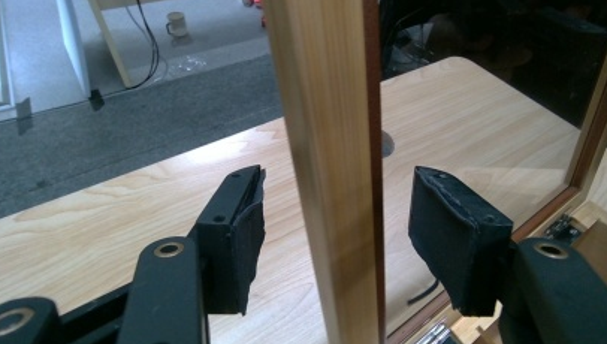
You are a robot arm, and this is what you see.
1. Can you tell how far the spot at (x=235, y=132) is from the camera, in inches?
It's 51.0 in away.
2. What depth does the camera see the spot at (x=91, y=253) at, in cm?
It's roughly 26.8 cm from the lens.
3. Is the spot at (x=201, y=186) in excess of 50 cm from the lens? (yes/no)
No.
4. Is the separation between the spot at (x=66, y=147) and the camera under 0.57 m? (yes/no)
No.
